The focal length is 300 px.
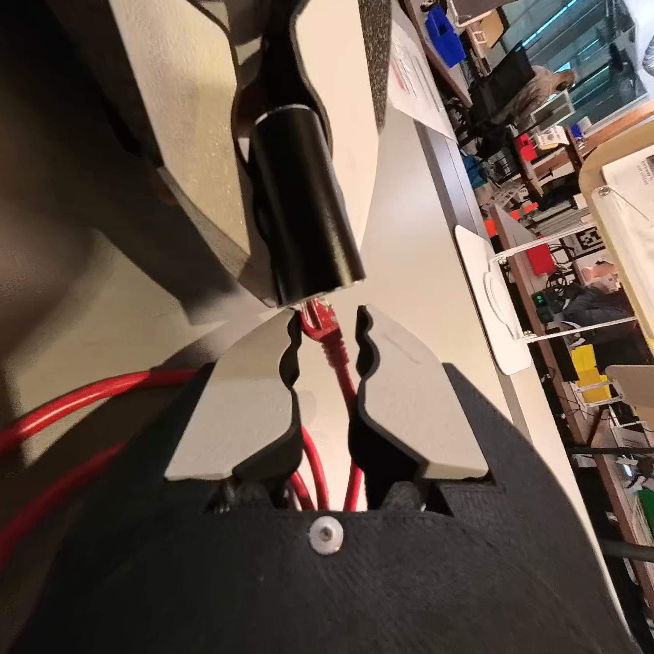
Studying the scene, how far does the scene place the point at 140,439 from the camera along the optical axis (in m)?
0.071

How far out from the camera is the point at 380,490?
16.4 centimetres

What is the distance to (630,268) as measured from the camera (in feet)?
1.226

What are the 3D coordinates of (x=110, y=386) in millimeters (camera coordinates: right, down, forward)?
(-78, 22, 109)

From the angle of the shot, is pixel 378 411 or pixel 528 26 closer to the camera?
pixel 378 411

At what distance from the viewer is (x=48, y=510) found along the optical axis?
0.090 metres

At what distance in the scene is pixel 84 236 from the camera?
12.2 cm

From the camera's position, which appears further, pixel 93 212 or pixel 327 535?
pixel 93 212

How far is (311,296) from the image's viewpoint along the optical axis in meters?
0.088

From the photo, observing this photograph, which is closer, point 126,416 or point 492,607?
point 492,607

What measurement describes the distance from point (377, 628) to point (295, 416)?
4.3cm

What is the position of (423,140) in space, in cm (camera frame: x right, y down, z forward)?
(15.1, -29.1, 46.2)

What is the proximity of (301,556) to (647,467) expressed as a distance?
6.845 feet

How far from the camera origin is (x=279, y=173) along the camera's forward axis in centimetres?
8.4

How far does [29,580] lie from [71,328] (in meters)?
0.077

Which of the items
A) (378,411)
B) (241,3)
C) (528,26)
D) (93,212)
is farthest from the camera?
(528,26)

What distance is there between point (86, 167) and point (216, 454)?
14.0 cm

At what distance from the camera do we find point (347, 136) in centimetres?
10.3

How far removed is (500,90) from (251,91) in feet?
13.925

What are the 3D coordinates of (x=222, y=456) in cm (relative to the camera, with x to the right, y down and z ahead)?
(-2.3, 2.9, 6.7)

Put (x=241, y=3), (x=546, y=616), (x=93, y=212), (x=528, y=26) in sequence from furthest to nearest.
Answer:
1. (x=528, y=26)
2. (x=93, y=212)
3. (x=241, y=3)
4. (x=546, y=616)

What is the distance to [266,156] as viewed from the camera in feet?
0.277

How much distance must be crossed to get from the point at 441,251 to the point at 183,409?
37.1 cm
